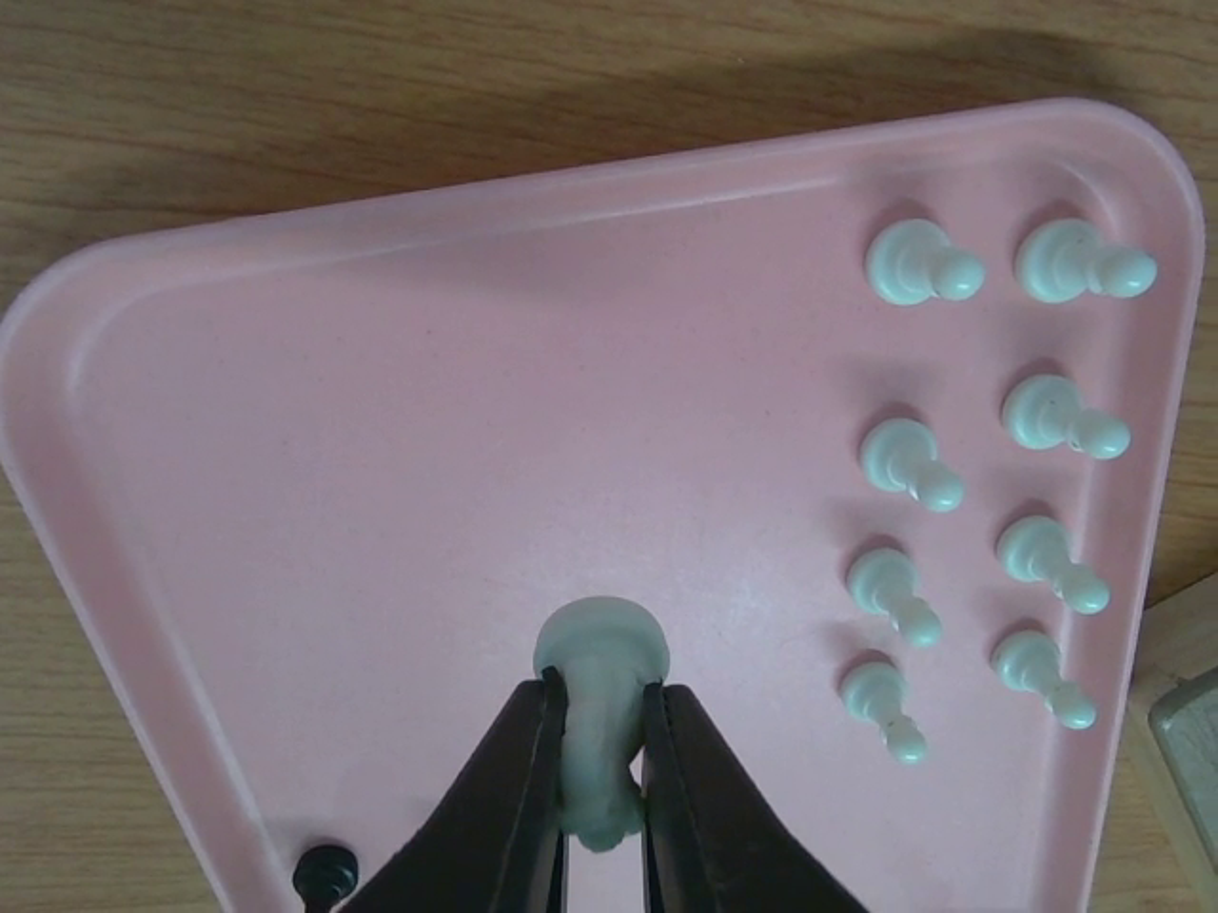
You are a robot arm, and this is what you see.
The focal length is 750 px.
From where this photo was taken, how far away is the white pawn at (x=1062, y=261)?
(A) 11 inches (B) 5 inches
-> B
What is the distance between the camera and the pink tray?
(A) 4 inches (B) 2 inches (C) 6 inches
-> C
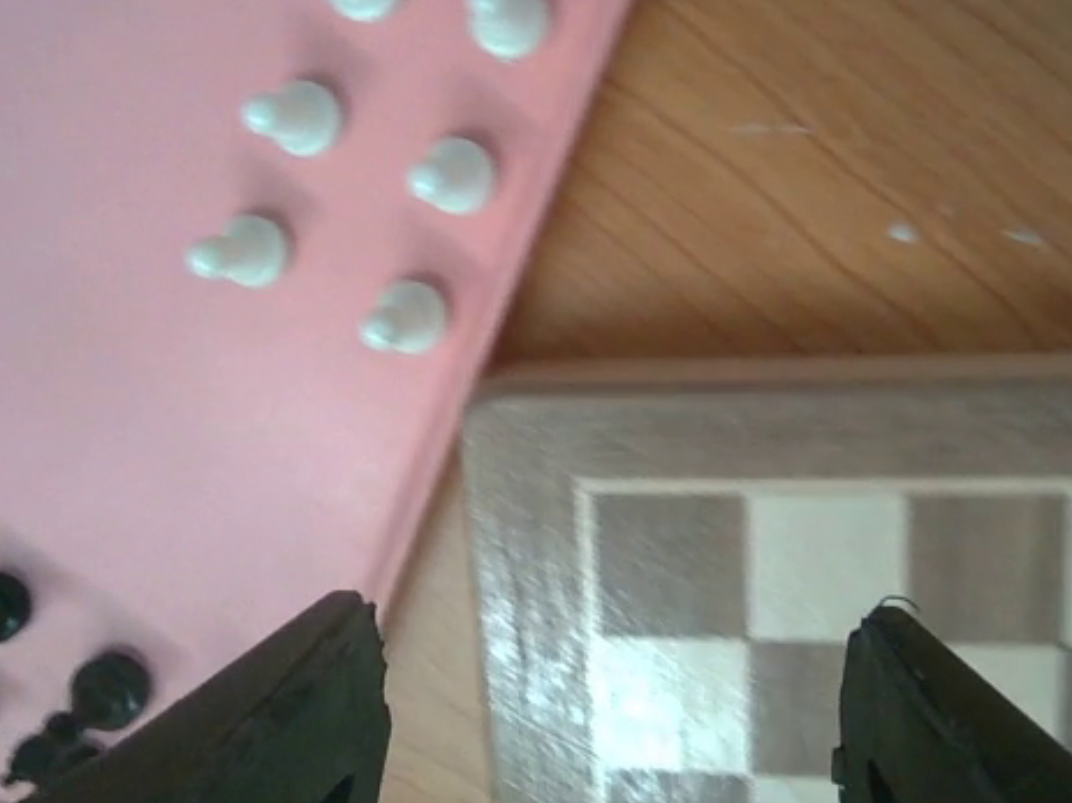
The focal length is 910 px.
From where this photo was taken, how far away is the pink tray?
(A) 15 inches (B) 8 inches (C) 25 inches
-> B
What is the distance between the camera and the cream-white pawn at (x=408, y=320)?
(A) 8 inches (B) 15 inches
-> A
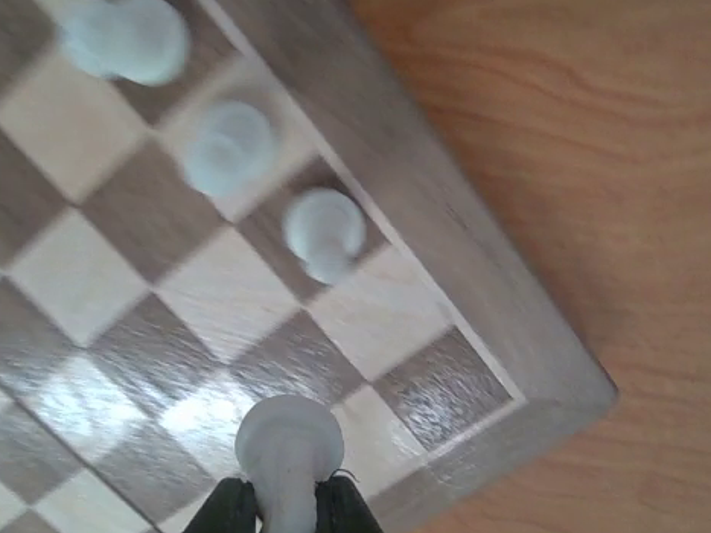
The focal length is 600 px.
From where this photo was taken, how far away is the white pawn at (x=323, y=227)?
(A) 9 inches (B) 6 inches
-> B
